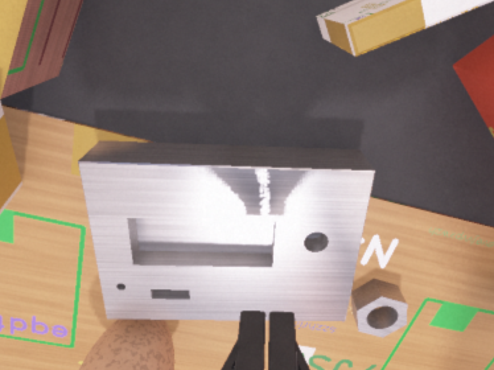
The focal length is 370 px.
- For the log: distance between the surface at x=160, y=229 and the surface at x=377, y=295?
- about 11 cm
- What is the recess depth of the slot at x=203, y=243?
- about 1 cm
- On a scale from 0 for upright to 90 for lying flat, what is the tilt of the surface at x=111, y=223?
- about 90°
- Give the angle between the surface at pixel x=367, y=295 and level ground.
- about 89°
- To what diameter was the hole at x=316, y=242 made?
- about 1 cm
